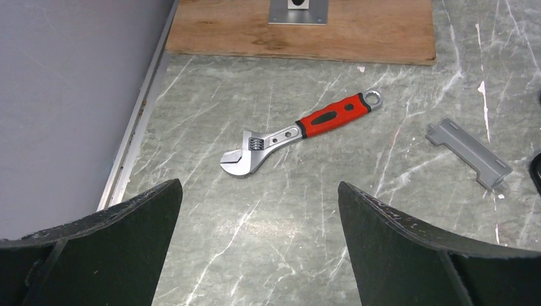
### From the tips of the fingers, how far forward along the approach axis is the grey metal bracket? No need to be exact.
16cm

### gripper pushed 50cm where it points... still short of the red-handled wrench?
no

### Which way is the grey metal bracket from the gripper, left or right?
right

